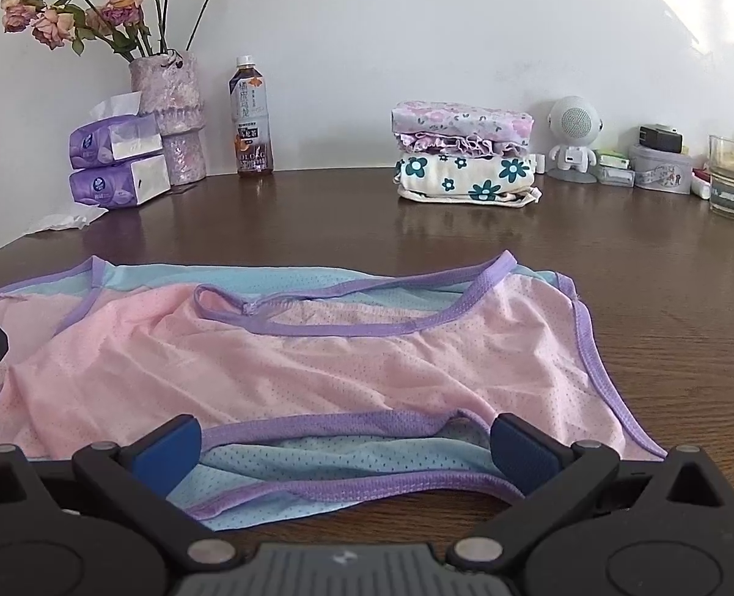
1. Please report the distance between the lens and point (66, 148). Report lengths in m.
0.864
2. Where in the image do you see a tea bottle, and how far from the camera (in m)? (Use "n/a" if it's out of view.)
(249, 123), 0.709 m
